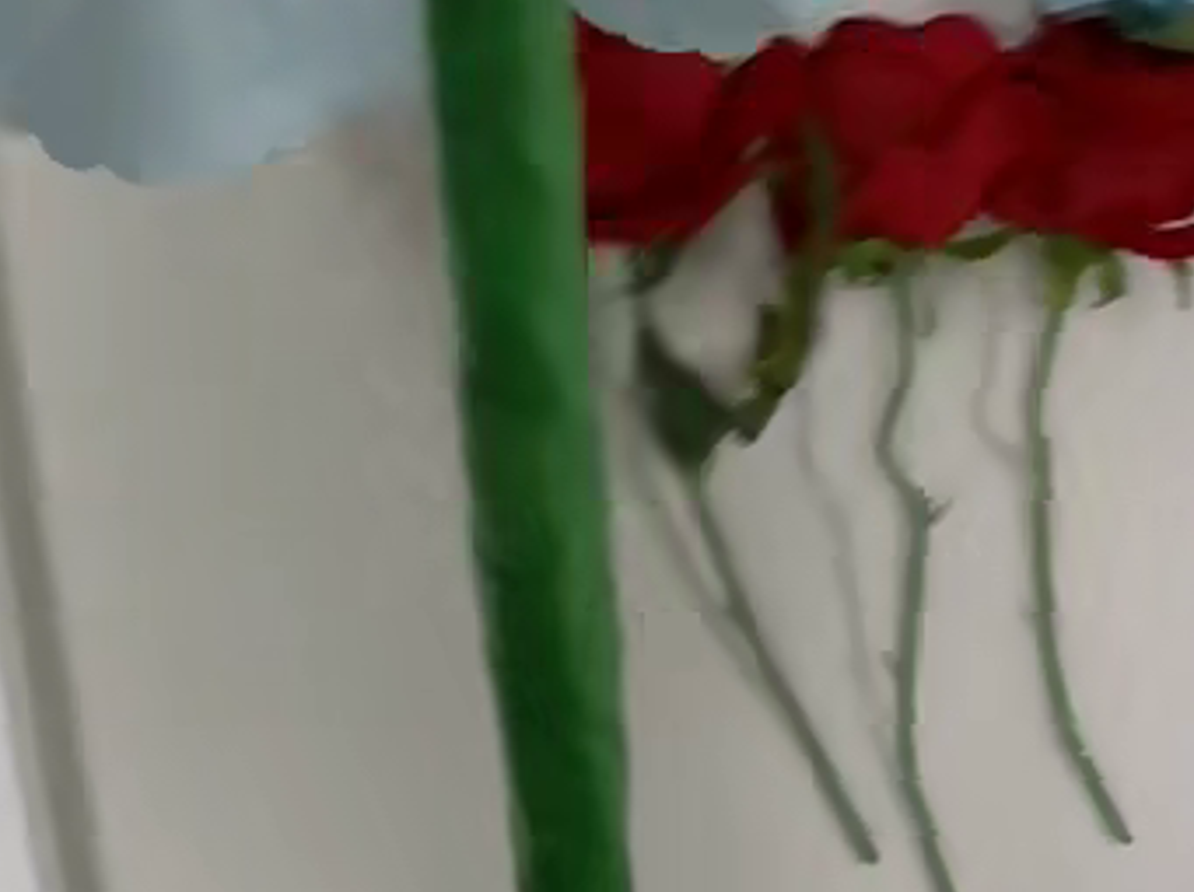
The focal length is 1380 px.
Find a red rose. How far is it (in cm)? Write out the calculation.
Location: (1115, 138)
Edge pixels: (1108, 247), (1139, 43)
Span in the image = sqrt((1139 - 1108)^2 + (247 - 43)^2) = 206 px
Physical span ≈ 5.9 cm
Distance from the camera = focal length * physical span / span in the image = 1380 * 5.9 / 206 = 39.5 cm
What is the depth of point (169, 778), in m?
0.37
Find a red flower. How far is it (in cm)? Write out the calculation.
Location: (915, 138)
Edge pixels: (875, 22), (875, 239)
Span in the image = 239 - 22 = 217 px
Physical span ≈ 5.8 cm
Distance from the camera = focal length * physical span / span in the image = 1380 * 5.8 / 217 = 36.9 cm
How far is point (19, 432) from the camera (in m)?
0.34
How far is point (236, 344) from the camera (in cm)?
35.6
